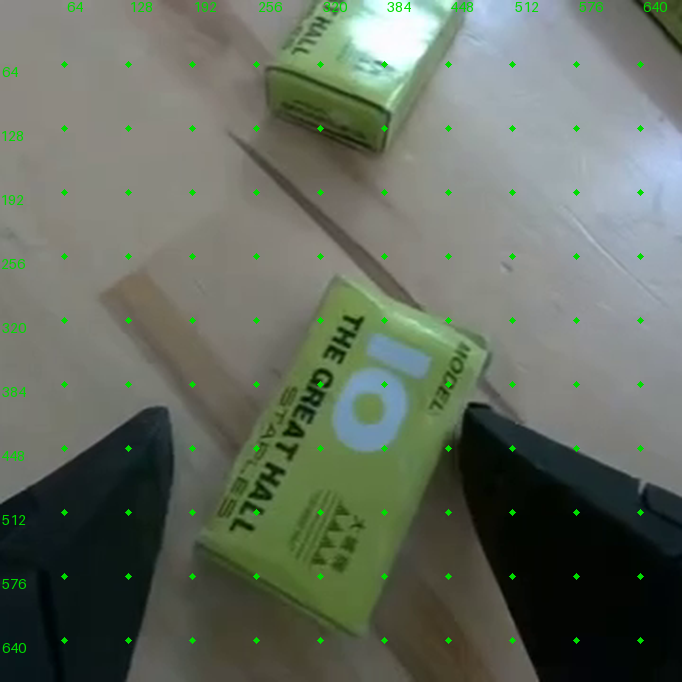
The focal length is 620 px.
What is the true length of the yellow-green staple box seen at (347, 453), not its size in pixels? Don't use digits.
five centimetres
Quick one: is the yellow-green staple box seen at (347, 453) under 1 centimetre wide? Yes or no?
no
